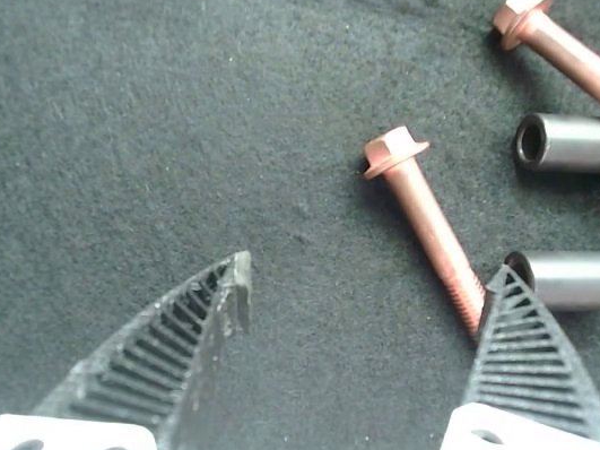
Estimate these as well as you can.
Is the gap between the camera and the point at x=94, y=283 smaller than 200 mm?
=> Yes.
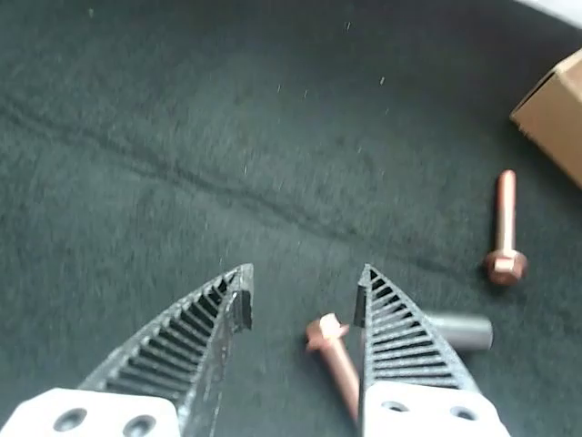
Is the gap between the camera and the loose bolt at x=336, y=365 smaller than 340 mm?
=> Yes.
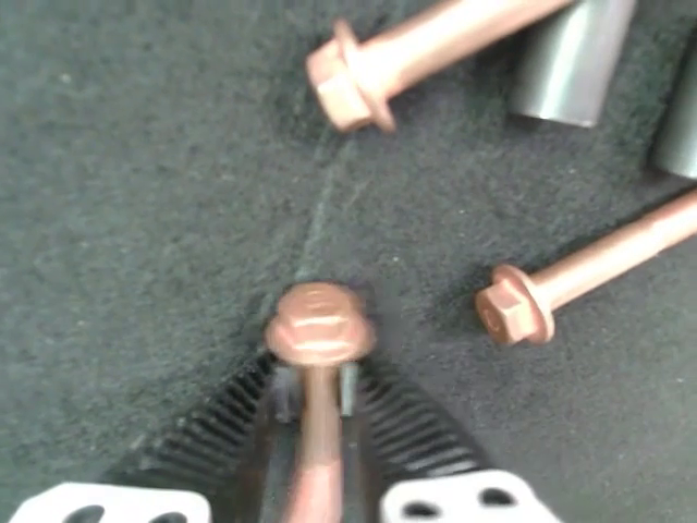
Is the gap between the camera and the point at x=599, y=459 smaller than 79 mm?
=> No.
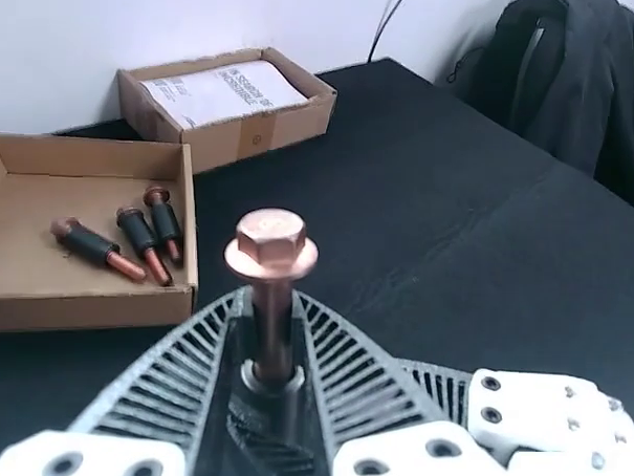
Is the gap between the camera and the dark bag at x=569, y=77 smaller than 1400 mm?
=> Yes.
